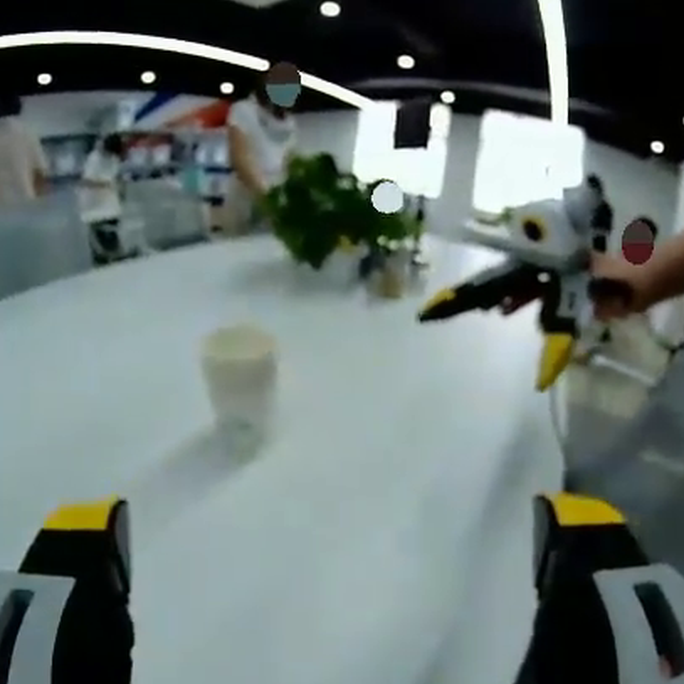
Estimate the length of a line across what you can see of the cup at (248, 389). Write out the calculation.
Real size ≈ 6.4 cm
Edges: (207, 389), (274, 389)
Size in pixels = 274 - 207 = 67 px
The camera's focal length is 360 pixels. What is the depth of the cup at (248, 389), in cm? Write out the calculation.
Distance from the camera = focal length × real size / size in pixels = 360 × 6.4 / 67 = 34.4 cm
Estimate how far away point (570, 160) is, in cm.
341.6
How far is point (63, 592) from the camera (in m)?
0.170
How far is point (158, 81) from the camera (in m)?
3.612
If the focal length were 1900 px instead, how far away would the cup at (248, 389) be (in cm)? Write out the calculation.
Distance from the camera = focal length × real size / size in pixels = 1900 × 6.4 / 67 = 181.5 cm
